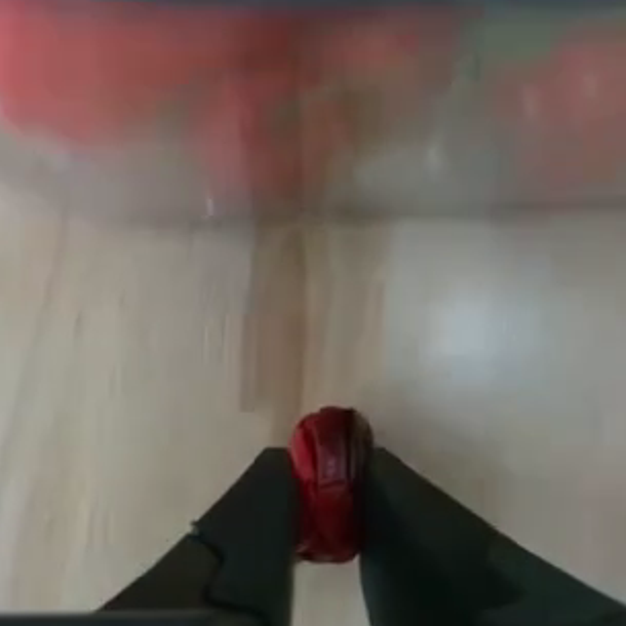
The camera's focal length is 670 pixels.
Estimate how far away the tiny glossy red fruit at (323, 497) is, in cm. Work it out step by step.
Actual span ~ 2.4 cm
Endpoints: (316, 562), (333, 406)
Span in pixels = sqrt((333 - 316)**2 + (562 - 406)**2) = 157 px
Depth = focal length * actual span / span in pixels = 670 * 2.4 / 157 = 10.2 cm
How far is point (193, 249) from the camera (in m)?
0.115
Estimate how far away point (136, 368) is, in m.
0.116
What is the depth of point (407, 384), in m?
0.113
